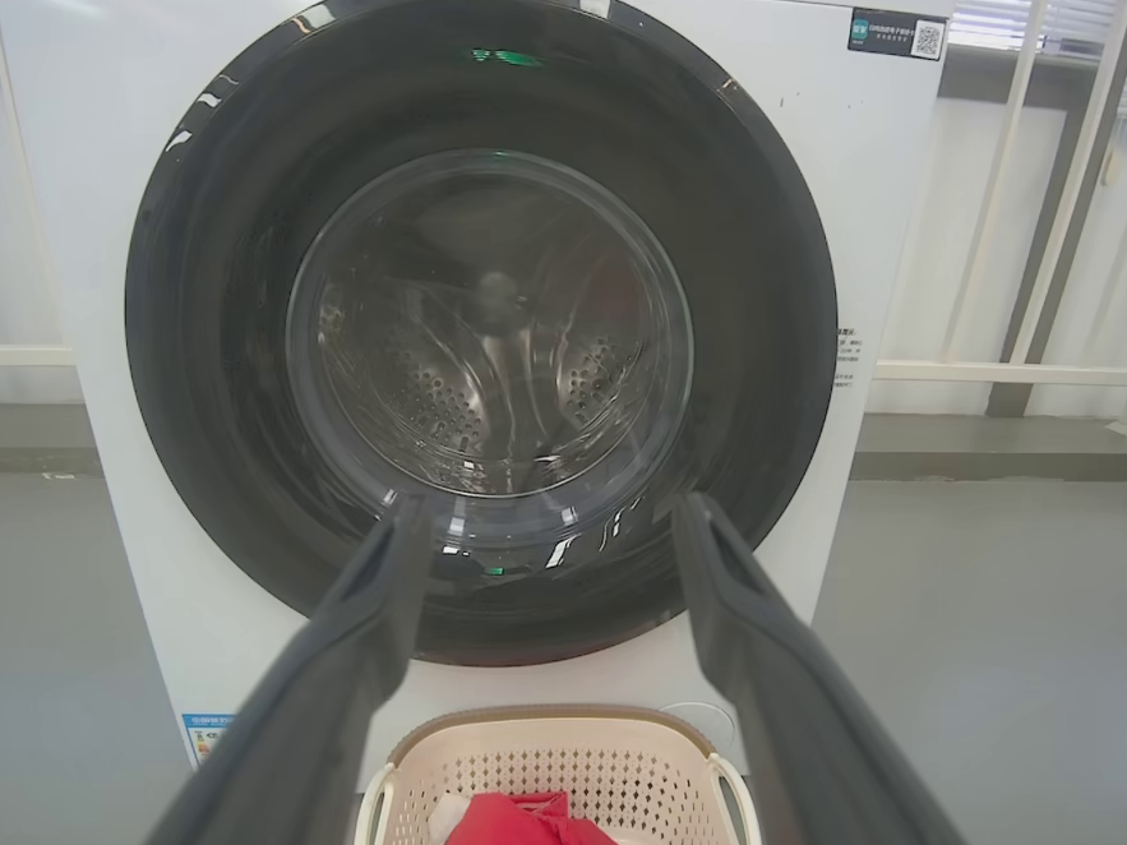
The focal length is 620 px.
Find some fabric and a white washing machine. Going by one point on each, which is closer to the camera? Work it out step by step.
Fabric: at (520, 844), depth ≈ 50.7 cm
White washing machine: at (475, 216), depth ≈ 45.2 cm
Compare the depths: 45.2 < 50.7
Closer: white washing machine
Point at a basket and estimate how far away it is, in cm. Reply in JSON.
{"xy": [638, 771], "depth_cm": 61.5}
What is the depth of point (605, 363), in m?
0.508
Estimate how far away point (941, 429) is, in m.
1.600
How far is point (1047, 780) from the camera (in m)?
0.717
